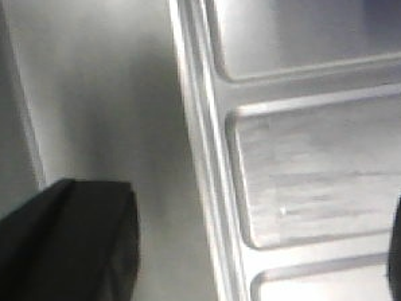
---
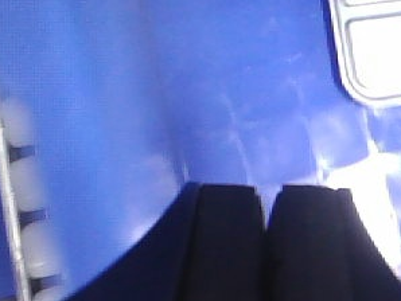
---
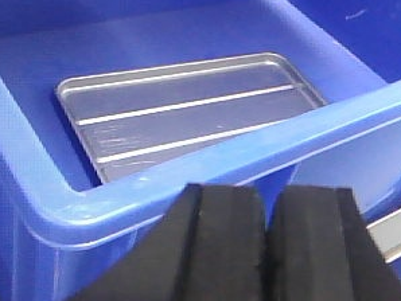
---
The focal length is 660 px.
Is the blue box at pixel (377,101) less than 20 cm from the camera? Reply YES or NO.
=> NO
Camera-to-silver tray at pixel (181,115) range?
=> Roughly 56.8 cm
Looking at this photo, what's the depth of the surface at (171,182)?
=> Roughly 28.7 cm
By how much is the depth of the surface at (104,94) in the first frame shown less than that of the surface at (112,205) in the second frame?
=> 3.2 cm
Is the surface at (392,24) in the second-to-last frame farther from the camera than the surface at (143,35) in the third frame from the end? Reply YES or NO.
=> YES
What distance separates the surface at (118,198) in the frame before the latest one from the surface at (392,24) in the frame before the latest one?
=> Roughly 19.4 cm
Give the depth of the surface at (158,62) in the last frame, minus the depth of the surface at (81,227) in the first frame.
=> 52.9 cm
